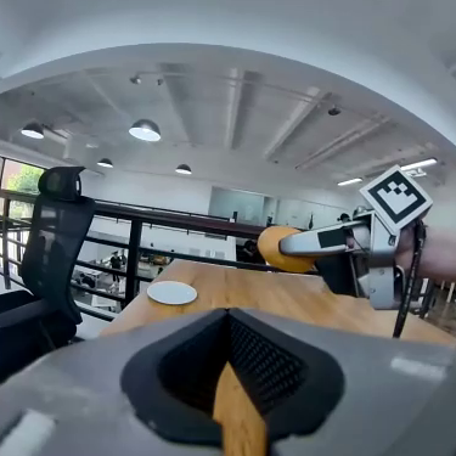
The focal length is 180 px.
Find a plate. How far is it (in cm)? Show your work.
Location: (172, 293)
Endpoints: (147, 293), (196, 293)
Span in the image = 196 - 147 = 49 px
Real span: about 15.0 cm
Distance = focal length * real span / span in the image = 180 * 15.0 / 49 = 55.1 cm
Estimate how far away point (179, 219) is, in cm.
101.1
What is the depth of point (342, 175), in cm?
592.4
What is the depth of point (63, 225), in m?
0.691
